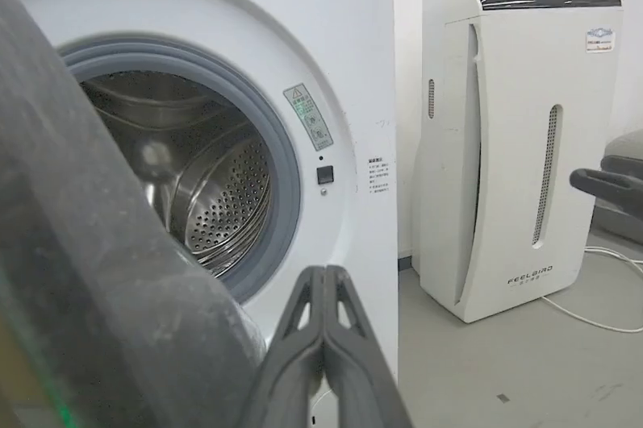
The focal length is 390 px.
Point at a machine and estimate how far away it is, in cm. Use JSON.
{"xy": [519, 31], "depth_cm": 69.2}
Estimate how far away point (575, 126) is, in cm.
81.2
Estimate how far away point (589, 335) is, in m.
0.887
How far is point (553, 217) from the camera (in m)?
0.896
